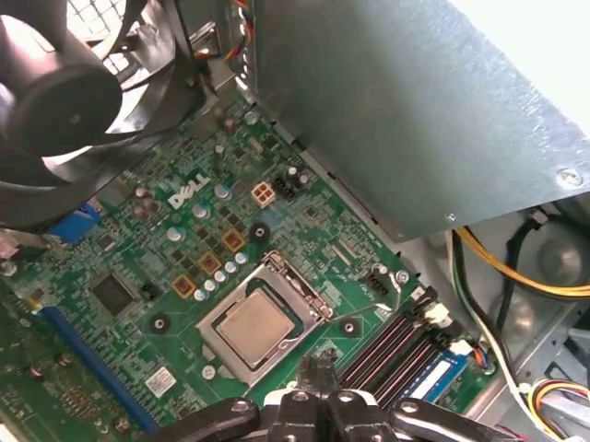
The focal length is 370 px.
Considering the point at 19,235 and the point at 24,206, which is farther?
the point at 19,235

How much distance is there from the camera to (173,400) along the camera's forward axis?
0.198 meters

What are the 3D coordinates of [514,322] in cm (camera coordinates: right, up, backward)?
(14.1, -6.2, -23.0)

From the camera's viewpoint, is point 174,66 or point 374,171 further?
point 374,171

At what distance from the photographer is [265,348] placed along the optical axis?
201mm

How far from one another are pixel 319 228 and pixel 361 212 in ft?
0.097

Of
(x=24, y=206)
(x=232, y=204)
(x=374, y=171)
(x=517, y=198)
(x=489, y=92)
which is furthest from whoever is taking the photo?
(x=232, y=204)

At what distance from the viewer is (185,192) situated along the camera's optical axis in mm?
216

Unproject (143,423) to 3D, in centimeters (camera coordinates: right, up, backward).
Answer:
(-7.7, -10.1, -18.5)

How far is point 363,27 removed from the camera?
4.56 inches

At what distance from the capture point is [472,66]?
94 mm

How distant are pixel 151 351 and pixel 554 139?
203 mm

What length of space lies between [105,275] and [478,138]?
0.643 feet

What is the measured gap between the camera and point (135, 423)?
18.3 cm

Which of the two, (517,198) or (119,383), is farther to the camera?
(119,383)

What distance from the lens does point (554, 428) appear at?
0.197m

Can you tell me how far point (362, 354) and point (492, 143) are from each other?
0.140 meters

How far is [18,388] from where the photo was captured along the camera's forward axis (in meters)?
0.140

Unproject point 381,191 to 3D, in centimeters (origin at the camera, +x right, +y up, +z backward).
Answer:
(4.7, 1.9, -19.7)

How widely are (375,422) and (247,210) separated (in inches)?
5.77

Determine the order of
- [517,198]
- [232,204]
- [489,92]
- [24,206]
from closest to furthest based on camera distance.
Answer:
[489,92] < [517,198] < [24,206] < [232,204]

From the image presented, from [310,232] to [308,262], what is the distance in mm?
18

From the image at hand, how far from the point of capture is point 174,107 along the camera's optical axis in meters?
0.162
